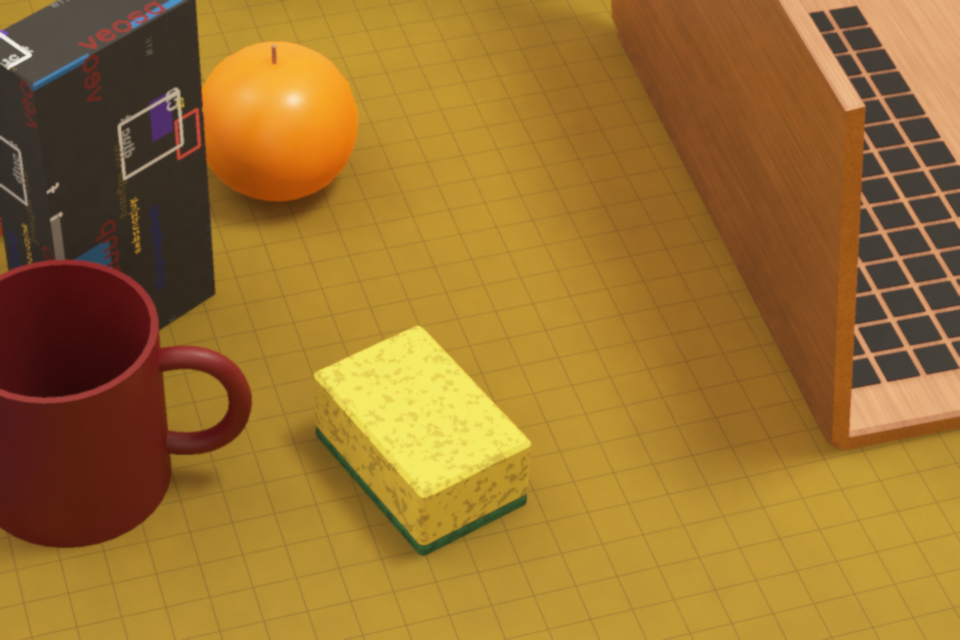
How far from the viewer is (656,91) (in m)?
1.208

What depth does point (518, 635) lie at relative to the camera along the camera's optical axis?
3.218 feet

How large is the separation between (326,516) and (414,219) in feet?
0.635

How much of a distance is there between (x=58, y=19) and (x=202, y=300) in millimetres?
178

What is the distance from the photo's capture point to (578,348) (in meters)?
1.101

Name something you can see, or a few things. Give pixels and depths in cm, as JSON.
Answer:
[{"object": "mug", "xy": [106, 431], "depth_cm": 96.7}]

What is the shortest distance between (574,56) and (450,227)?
0.149m

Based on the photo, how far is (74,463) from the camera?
0.972 meters

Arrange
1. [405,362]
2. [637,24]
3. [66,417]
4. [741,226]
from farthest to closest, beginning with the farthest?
[637,24] → [741,226] → [405,362] → [66,417]

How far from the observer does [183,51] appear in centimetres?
101.1

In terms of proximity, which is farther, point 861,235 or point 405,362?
point 861,235

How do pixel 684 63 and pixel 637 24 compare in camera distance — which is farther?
pixel 637 24

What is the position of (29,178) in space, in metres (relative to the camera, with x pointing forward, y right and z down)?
(0.997, -0.187, -0.059)

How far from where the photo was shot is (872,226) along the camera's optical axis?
1147 mm

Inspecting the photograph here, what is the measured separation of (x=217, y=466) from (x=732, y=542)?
22.5cm

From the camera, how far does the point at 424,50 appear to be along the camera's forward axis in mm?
1255

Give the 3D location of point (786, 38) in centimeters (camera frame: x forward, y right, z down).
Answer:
(96.5, 12.3, -11.3)

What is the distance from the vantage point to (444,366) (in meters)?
1.034
